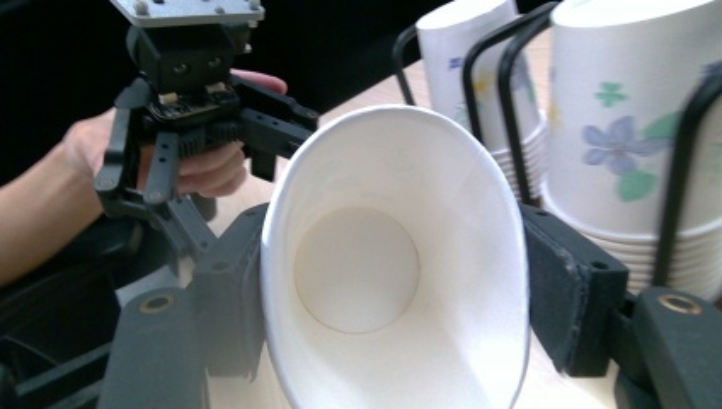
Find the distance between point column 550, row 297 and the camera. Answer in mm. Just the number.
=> 79
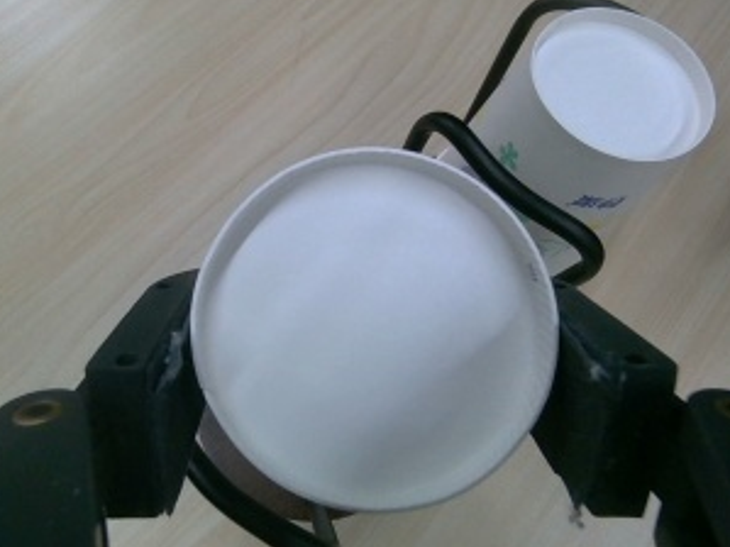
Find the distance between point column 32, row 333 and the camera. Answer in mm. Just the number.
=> 236
